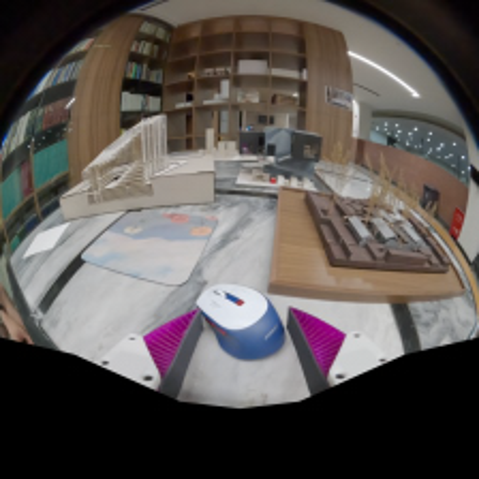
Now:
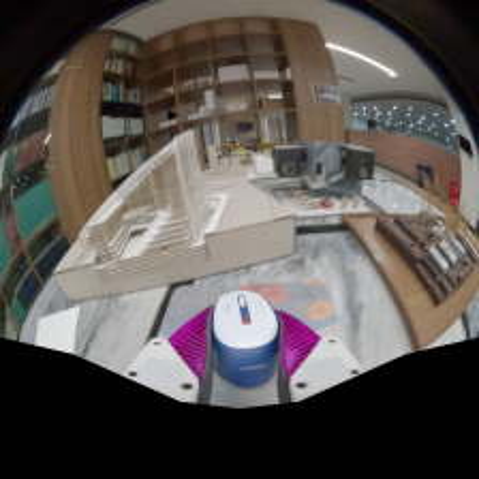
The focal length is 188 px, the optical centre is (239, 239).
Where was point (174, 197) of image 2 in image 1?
[137, 153]
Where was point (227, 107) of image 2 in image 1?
[240, 98]
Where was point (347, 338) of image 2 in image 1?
[207, 250]
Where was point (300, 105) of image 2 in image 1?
[310, 106]
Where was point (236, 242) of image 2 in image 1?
[170, 185]
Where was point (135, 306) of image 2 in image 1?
[102, 220]
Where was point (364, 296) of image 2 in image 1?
[246, 233]
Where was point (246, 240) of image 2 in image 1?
[177, 185]
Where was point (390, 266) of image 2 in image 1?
[291, 222]
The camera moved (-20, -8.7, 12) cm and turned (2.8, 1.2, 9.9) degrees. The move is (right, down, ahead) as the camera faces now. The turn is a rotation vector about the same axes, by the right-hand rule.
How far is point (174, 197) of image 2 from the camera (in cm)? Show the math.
Same point in image 1: (137, 153)
Lens distortion: too large to triangulate
Estimated depth ≈ 26.8 cm
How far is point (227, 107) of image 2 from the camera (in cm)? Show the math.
Same point in image 1: (240, 98)
Lens distortion: too large to triangulate
Estimated depth ≈ 211.7 cm
